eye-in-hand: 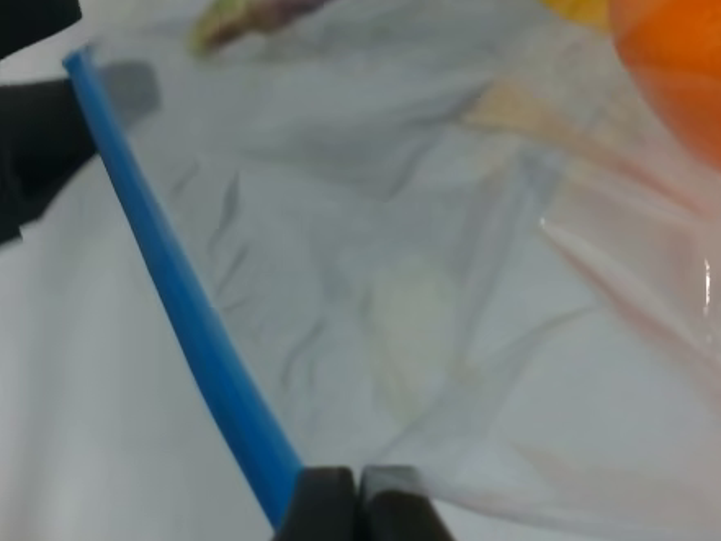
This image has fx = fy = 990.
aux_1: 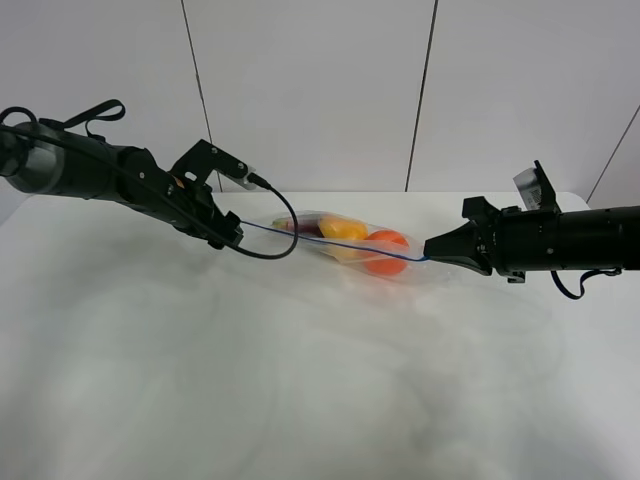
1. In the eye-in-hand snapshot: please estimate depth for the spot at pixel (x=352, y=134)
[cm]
41.6
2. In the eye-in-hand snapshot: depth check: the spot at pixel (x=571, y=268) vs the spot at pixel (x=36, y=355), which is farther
spot at pixel (x=36, y=355)
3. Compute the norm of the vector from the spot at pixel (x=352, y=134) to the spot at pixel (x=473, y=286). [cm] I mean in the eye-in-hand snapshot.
10.2
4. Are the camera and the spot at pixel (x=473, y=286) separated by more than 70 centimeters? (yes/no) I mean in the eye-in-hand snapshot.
no
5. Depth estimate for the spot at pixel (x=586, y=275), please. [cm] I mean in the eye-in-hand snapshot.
30.8
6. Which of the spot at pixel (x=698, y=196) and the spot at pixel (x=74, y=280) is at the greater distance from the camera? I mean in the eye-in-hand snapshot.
spot at pixel (x=74, y=280)
